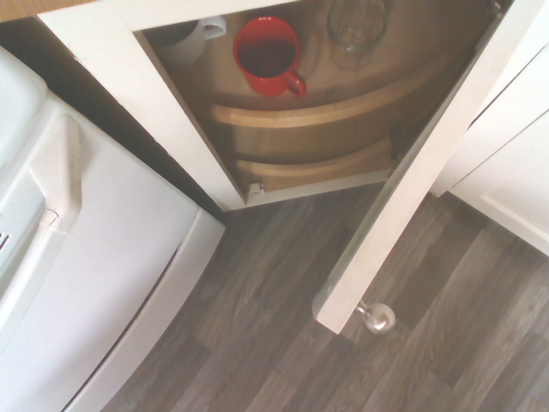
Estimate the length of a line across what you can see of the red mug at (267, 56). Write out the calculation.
Actual size ≈ 10.9 cm
Opposite edges: (261, 17), (273, 95)
Size in pixels = √((273 - 261)² + (95 - 17)²) = 79 px
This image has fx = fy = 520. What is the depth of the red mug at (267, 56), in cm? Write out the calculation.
Depth = focal length × actual size / size in pixels = 520 × 10.9 / 79 = 71.7 cm
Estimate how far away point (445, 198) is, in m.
1.162
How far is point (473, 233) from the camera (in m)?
1.148
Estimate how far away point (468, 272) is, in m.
1.136
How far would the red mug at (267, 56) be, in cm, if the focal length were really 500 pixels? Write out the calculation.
Depth = focal length × actual size / size in pixels = 500 × 10.9 / 79 = 69.0 cm
